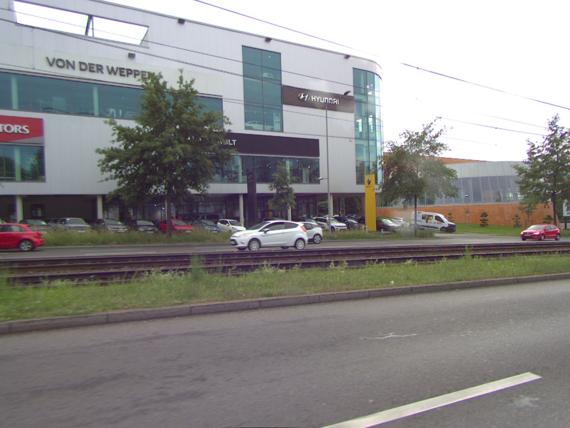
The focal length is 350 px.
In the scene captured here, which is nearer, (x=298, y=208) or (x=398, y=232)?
(x=398, y=232)

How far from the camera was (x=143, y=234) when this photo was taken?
22958mm

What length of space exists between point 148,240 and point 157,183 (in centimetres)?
578

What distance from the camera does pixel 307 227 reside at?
58.5 feet

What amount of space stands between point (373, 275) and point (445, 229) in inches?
1681

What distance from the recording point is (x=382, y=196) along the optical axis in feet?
117

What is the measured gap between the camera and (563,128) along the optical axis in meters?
46.4

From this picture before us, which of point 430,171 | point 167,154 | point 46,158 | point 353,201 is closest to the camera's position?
point 167,154

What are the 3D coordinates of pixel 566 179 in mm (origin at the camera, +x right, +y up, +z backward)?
(34210, 4076, -44692)

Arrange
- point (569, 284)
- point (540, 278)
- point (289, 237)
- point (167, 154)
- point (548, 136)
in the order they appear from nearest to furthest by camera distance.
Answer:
1. point (569, 284)
2. point (540, 278)
3. point (289, 237)
4. point (167, 154)
5. point (548, 136)

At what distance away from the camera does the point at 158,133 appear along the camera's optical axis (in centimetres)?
2343

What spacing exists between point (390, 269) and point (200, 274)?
15.2ft

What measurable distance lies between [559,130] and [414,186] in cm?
2683

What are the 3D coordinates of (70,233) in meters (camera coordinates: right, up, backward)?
(-13.44, -1.13, -21.20)

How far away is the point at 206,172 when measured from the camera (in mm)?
24709

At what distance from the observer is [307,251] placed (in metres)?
13.9

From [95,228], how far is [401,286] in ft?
71.5

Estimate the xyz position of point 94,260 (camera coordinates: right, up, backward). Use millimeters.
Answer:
(-5640, -1312, -10109)

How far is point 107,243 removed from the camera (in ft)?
69.0

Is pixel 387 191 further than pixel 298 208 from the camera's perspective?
No

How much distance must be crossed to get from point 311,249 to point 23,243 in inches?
567

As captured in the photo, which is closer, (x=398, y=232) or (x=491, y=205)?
(x=398, y=232)

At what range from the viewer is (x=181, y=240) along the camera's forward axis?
23407 millimetres
